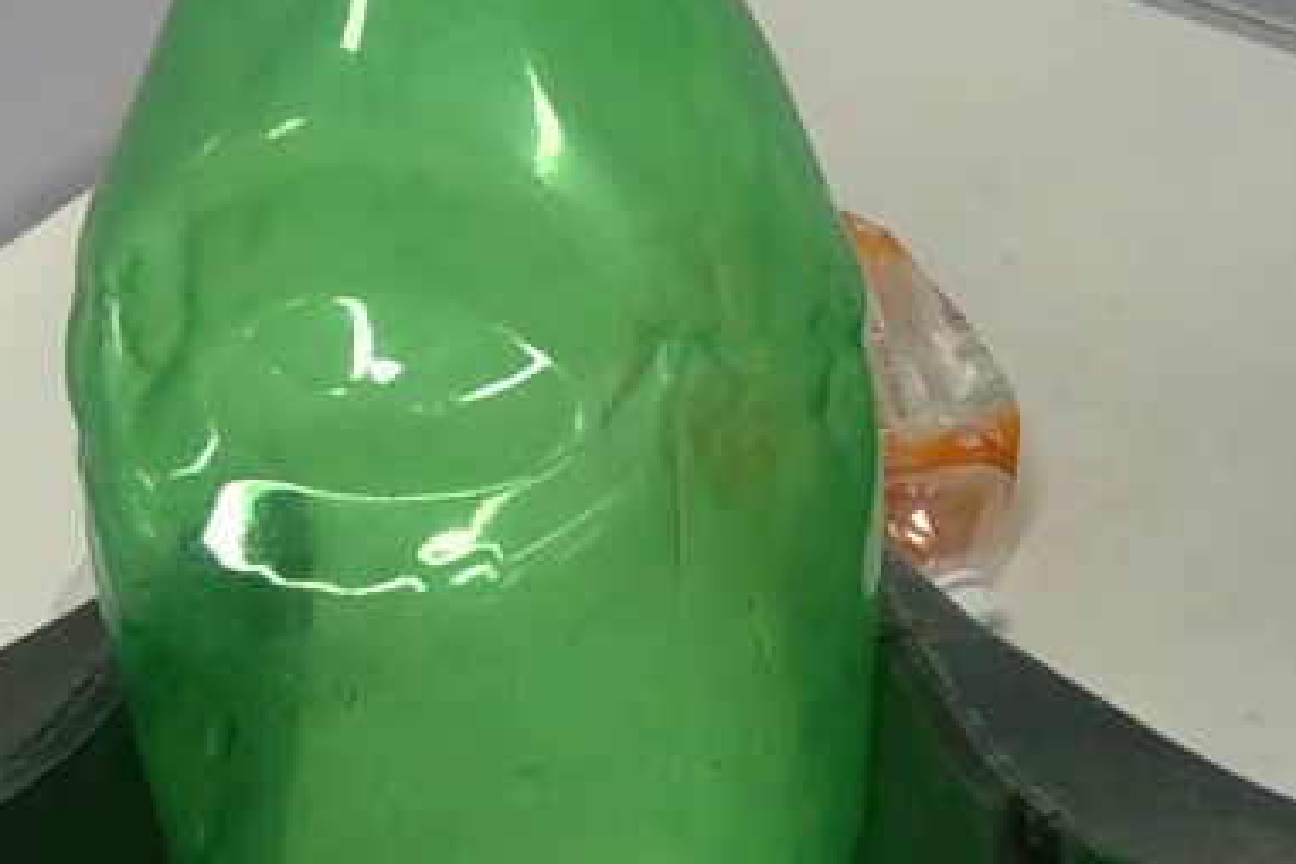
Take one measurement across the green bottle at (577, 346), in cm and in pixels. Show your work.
Real size ~ 4.9 cm
Edge pixels: (69, 346), (858, 346)
Size in the image = 858 - 69 = 789 px
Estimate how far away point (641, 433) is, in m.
0.083
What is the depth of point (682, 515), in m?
0.084
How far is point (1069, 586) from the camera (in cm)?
55.6
